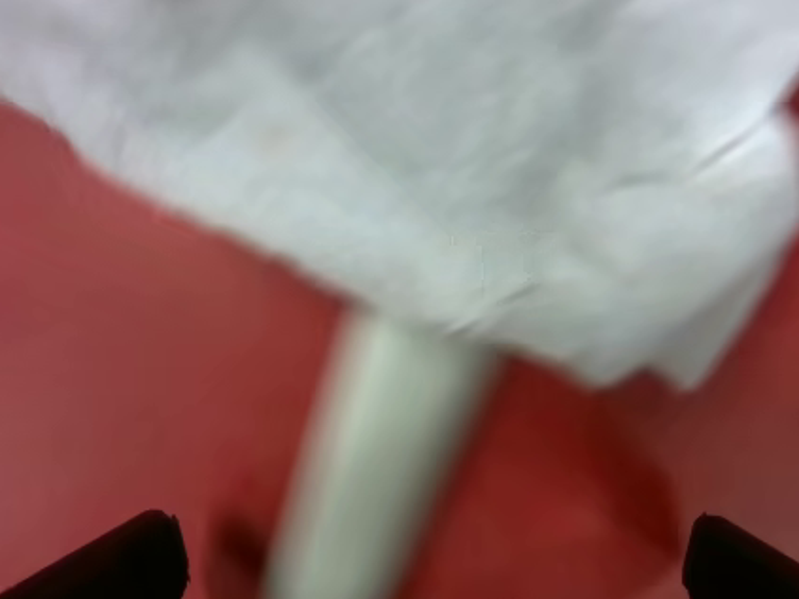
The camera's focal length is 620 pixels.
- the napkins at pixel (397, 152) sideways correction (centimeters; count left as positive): 0.3
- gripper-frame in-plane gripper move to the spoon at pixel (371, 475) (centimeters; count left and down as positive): [1.0, -0.6]
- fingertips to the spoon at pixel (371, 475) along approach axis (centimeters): 0.9
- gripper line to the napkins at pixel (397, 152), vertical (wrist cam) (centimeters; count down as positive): -6.0
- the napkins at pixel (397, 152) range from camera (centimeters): 6.9
